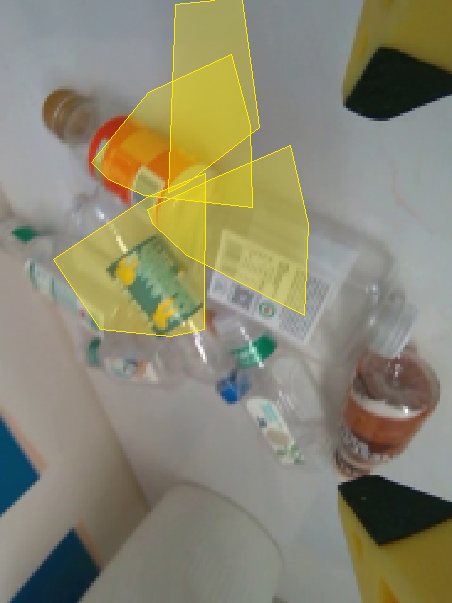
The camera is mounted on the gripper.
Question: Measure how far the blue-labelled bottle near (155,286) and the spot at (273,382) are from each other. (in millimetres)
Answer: 128 mm

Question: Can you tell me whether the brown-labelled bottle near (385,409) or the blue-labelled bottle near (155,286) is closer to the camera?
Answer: the brown-labelled bottle

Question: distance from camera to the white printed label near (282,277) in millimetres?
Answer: 249 mm

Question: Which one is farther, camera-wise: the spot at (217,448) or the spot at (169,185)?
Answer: the spot at (217,448)

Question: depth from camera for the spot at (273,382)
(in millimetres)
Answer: 309 mm

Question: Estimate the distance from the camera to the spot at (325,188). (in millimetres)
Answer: 257 mm

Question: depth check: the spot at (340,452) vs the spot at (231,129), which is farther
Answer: the spot at (340,452)

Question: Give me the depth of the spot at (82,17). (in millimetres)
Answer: 282 mm

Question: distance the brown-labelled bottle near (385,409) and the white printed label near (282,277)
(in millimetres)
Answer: 112 mm

